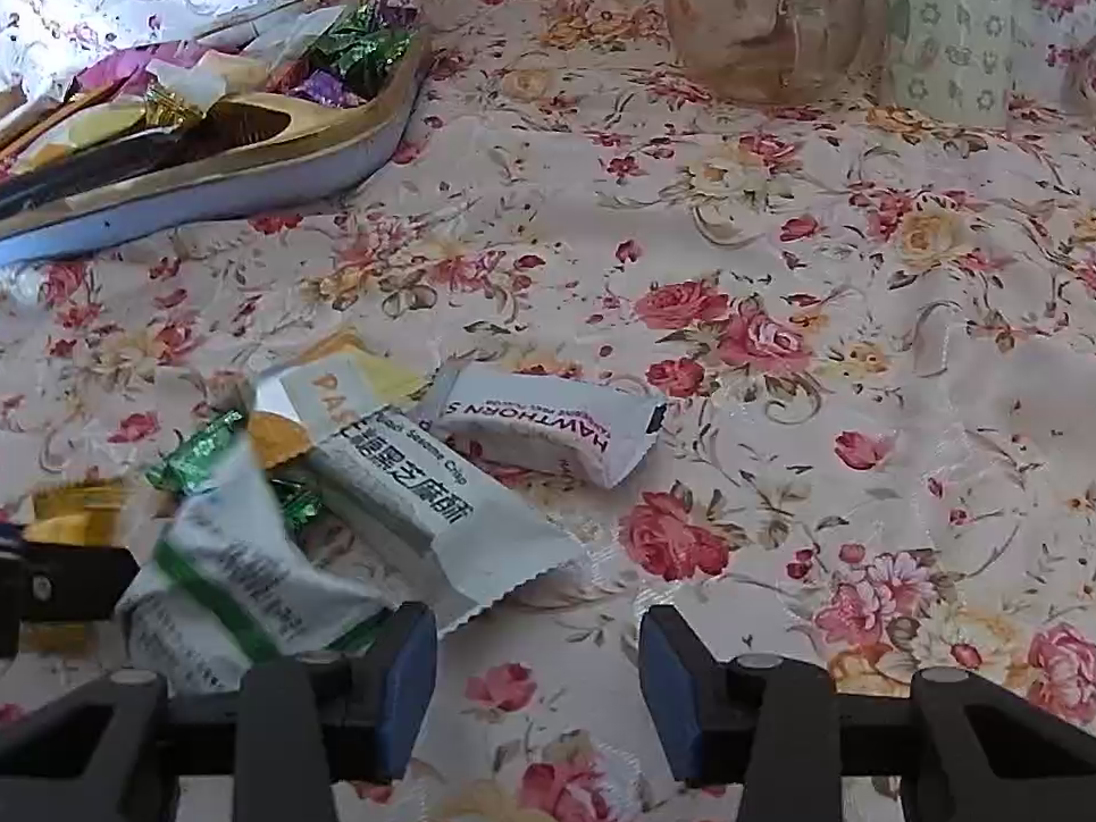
Consider the cloth located at <973, 351>. Is the white hawthorn packet to its right or its left in the image?
=> left
Is the cloth located at <973, 351> down or up from the gold-rimmed tin tray located at <158, 216>, going by the image?
=> down
Getting the white hawthorn packet to the gold-rimmed tin tray located at <158, 216> means moving it which way on screen, right or left?
=> left
Taking the gold-rimmed tin tray located at <158, 216> as the reference, is the white hawthorn packet closer or farther from the camera's point of view?
=> closer
